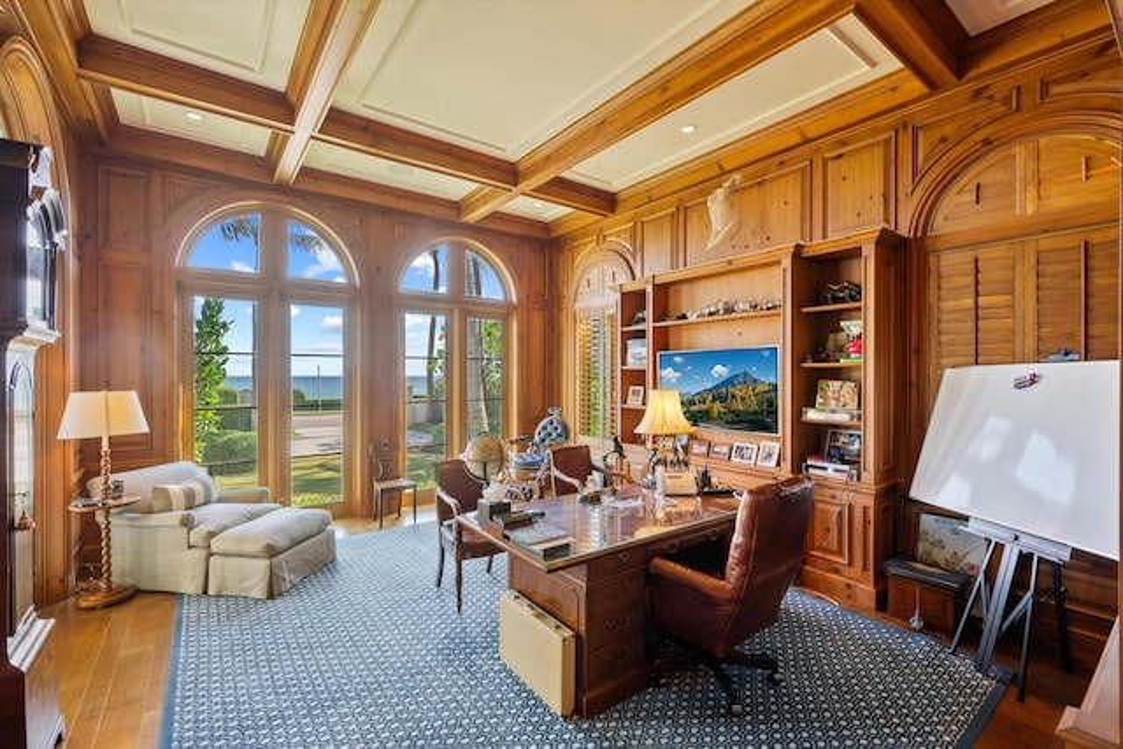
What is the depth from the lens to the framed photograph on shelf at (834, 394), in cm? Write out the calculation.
Edges: (815, 394), (859, 394)
Actual size across the line of sight ≈ 31.8 cm
Size in the image = 859 - 815 = 44 px
Focal length ≈ 510 px
Distance = focal length · actual size / size in the image = 510 · 31.8 / 44 = 368.6 cm
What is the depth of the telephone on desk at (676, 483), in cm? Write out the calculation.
Edges: (655, 481), (696, 481)
Actual size across the line of sight ≈ 26.7 cm
Size in the image = 696 - 655 = 41 px
Distance = focal length · actual size / size in the image = 510 · 26.7 / 41 = 332.1 cm
